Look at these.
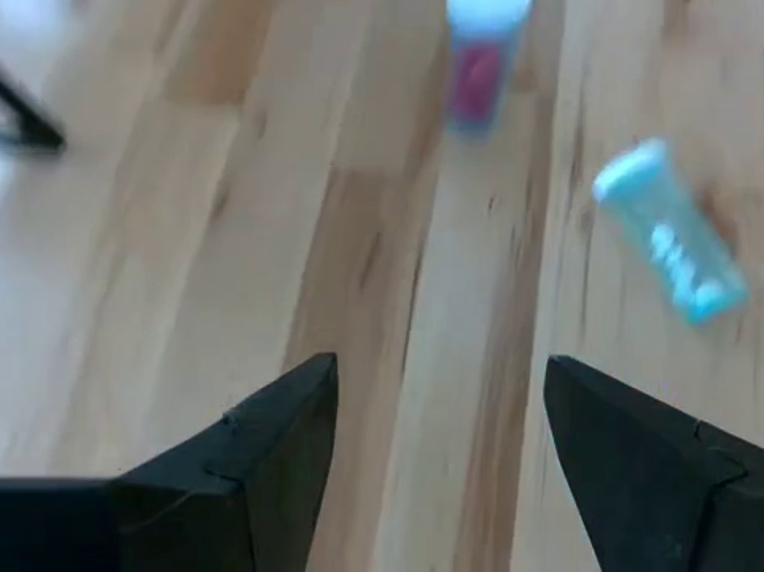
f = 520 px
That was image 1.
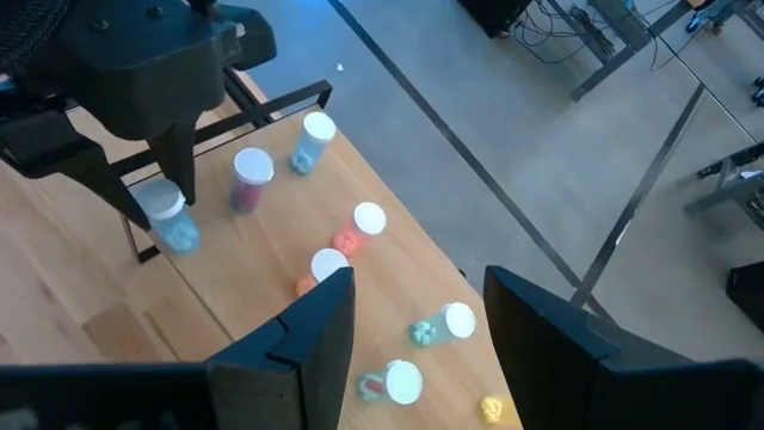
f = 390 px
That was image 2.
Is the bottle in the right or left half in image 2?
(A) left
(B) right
(A)
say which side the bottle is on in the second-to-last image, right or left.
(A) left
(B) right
(B)
